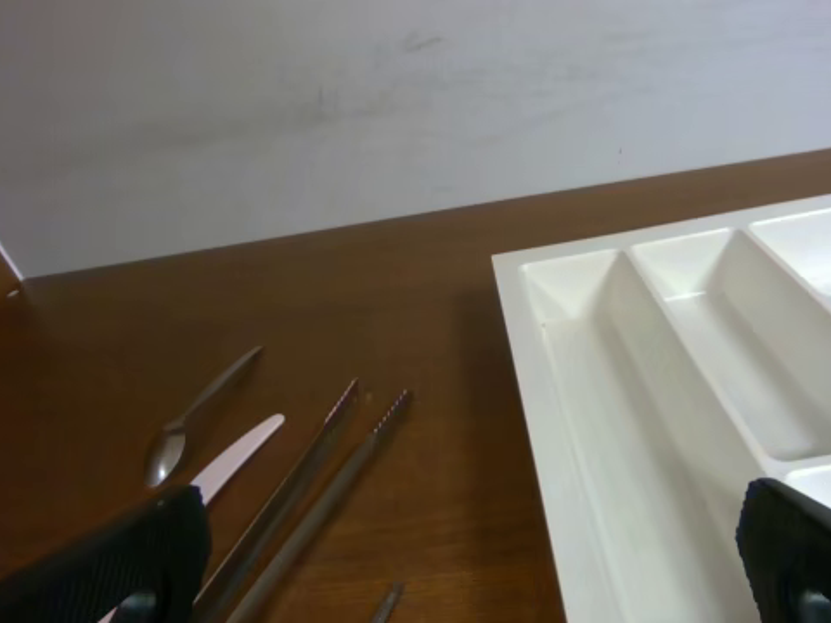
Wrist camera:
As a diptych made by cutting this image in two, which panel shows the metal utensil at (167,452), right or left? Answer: left
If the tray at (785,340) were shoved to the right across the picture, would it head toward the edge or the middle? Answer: the edge
